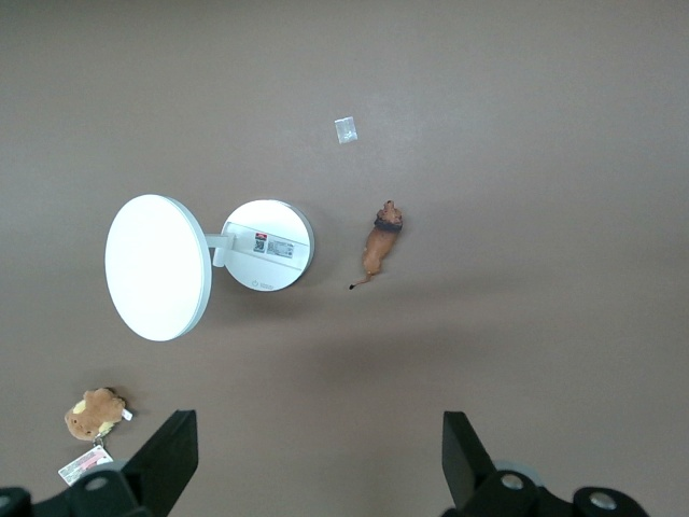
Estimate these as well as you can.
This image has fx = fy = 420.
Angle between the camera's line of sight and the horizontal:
81 degrees
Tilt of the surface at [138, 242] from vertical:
72 degrees
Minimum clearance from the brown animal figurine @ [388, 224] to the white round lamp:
0.06 meters
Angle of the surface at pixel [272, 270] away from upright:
78 degrees
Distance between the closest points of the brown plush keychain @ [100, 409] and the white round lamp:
0.25 meters
